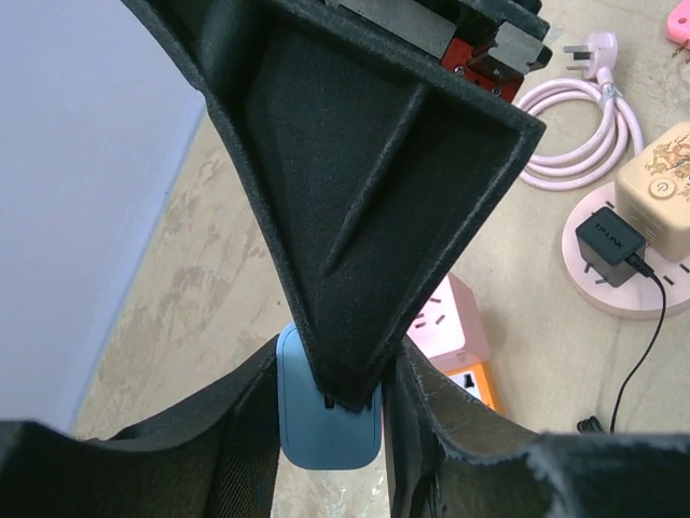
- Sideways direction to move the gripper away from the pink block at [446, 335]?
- left
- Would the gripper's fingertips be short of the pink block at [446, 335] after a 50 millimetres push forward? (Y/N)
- Y
